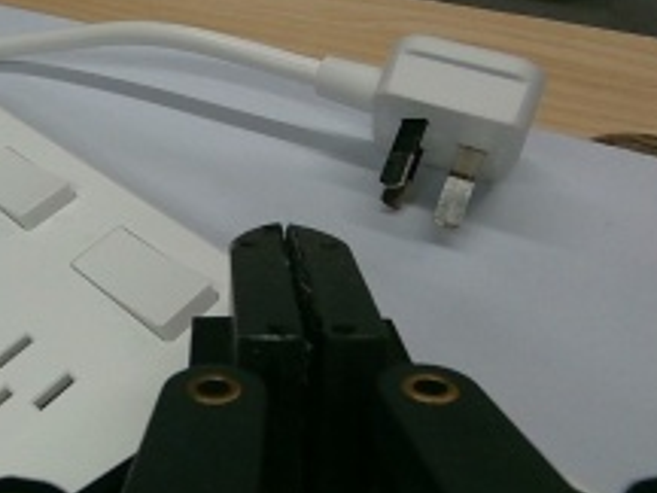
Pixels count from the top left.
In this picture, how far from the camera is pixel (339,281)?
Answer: ~3.5 in.
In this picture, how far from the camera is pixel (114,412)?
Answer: ~4.2 in.
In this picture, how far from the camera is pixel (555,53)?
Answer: ~10.3 in.
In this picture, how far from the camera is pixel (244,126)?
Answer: ~7.7 in.
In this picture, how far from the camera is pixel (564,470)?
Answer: ~5.1 in.
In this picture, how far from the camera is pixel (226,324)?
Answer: ~3.5 in.
